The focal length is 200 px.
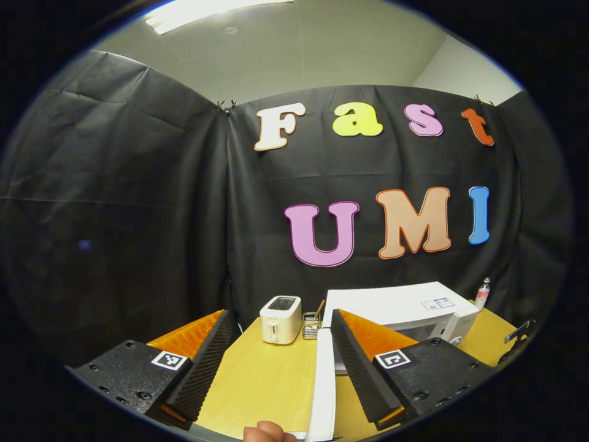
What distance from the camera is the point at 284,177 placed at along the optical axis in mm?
882

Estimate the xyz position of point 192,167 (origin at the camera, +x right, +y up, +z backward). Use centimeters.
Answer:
(-44.7, 27.0, -75.5)

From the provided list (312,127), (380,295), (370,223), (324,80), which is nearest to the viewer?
(380,295)

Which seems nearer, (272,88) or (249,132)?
(249,132)

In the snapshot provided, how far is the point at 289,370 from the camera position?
43.3 cm

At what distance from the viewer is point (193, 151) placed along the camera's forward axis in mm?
761

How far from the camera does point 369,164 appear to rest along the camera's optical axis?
0.77m

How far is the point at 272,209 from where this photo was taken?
0.88 metres

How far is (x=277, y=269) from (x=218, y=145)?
79.6 cm

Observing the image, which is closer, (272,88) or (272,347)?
(272,347)

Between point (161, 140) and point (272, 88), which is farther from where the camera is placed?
point (272, 88)

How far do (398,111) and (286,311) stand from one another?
110.7 centimetres

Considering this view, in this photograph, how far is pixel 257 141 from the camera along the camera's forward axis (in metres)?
0.95

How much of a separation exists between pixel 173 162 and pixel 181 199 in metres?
0.18

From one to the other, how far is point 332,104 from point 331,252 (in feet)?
2.72

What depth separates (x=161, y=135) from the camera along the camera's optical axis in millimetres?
567

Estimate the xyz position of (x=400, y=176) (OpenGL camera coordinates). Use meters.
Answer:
(0.449, 0.212, -0.721)

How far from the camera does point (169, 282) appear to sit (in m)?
0.57

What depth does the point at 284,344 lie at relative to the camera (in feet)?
1.93

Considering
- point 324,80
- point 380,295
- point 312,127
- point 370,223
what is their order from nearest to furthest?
1. point 380,295
2. point 370,223
3. point 312,127
4. point 324,80

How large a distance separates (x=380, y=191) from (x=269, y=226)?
51.3 cm

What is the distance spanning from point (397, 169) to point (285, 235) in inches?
23.29

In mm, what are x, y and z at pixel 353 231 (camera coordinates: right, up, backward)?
(237, -48, -767)
